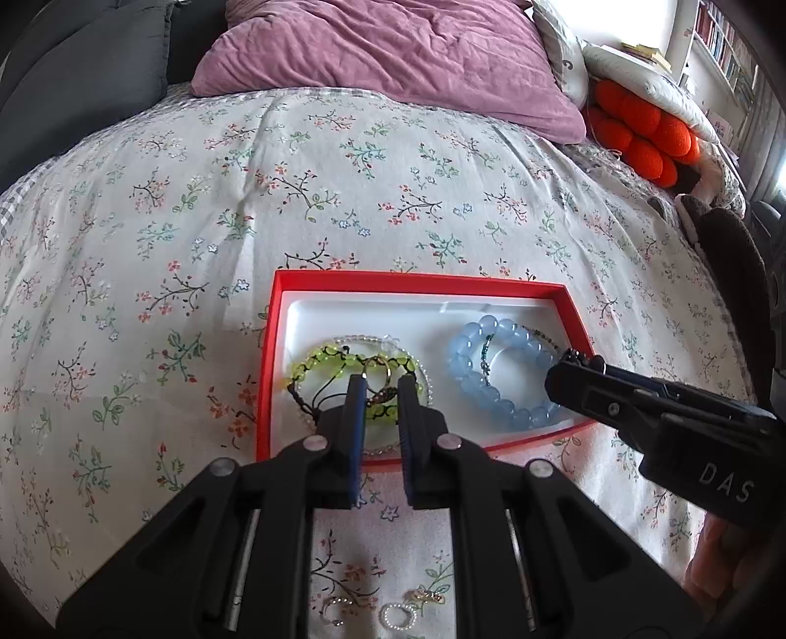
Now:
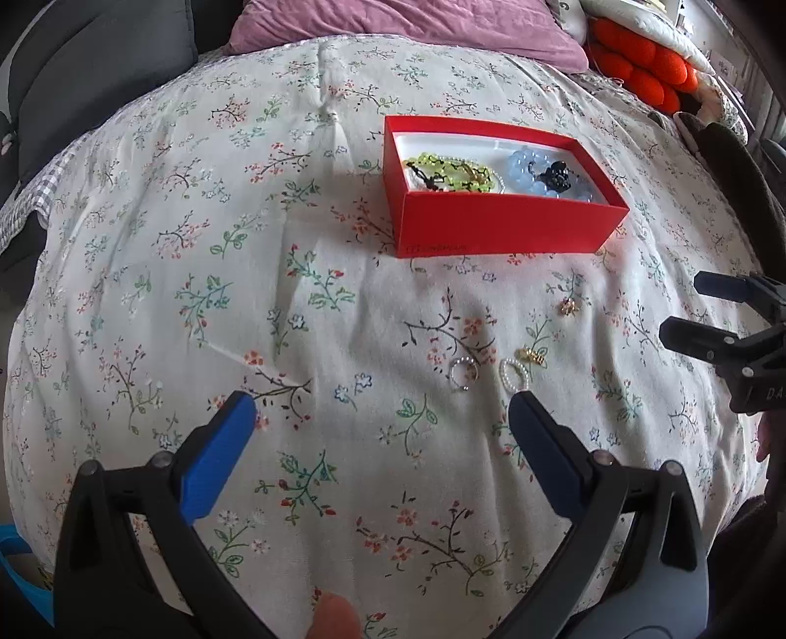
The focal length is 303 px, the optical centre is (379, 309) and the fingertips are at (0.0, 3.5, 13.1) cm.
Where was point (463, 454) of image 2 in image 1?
out of view
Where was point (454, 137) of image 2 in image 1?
[380, 300]
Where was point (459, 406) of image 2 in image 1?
[333, 634]
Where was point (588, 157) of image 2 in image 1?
[570, 308]
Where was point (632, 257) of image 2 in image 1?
[602, 440]
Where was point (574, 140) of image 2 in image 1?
[558, 285]
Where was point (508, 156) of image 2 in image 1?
[457, 325]
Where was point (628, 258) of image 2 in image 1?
[597, 443]
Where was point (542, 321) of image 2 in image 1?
[450, 561]
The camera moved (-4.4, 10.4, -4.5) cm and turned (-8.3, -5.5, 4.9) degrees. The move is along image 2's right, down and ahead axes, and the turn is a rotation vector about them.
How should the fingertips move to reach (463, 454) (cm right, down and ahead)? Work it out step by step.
Match in image 1: out of view, so can't triangulate
Depth by eye ≈ 13.9 cm
Right of the camera ≈ 4.3 cm
Down from the camera ≈ 7.5 cm
Offset = (right, down, depth) - fingertips = (4.3, 7.5, 13.9) - (0.0, 3.5, 13.1) = (4.3, 4.0, 0.8) cm
Is that point where the fingertips would close? no
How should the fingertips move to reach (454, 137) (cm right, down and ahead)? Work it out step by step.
Match in image 1: (380, 300)
Lens distortion: too large to triangulate
Depth by eye ≈ 20.2 cm
Right of the camera ≈ 5.8 cm
Down from the camera ≈ -13.2 cm
Offset = (right, down, depth) - fingertips = (5.8, -13.2, 20.2) - (0.0, 3.5, 13.1) = (5.8, -16.7, 7.1) cm
Is that point where the fingertips would close? no
